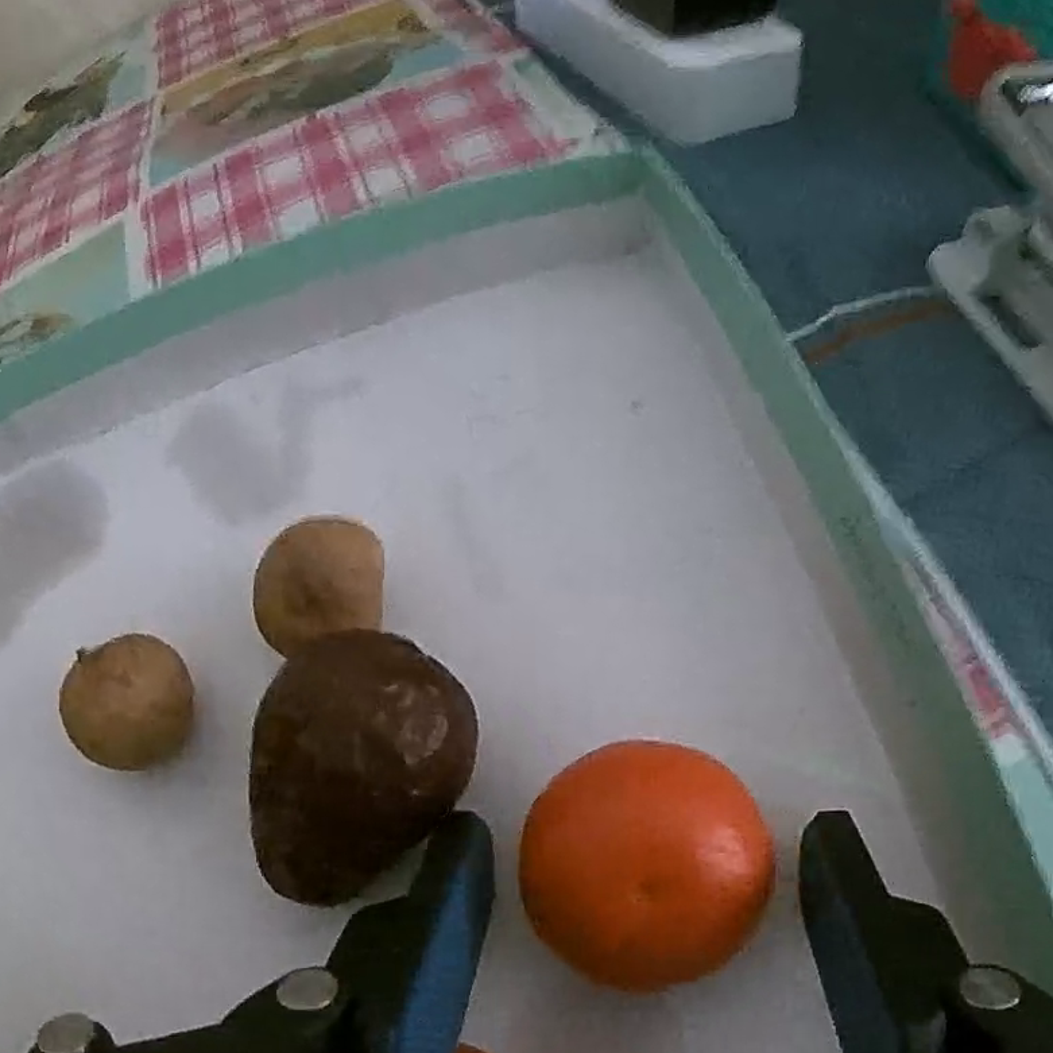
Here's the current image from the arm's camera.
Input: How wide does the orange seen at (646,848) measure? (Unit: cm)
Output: Close to 3.4 cm.
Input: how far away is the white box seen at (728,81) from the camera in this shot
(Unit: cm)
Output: 20.0 cm or so.
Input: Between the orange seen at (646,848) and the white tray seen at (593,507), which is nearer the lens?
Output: The orange, I think.
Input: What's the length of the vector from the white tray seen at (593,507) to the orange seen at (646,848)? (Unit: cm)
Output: approx 7.7 cm
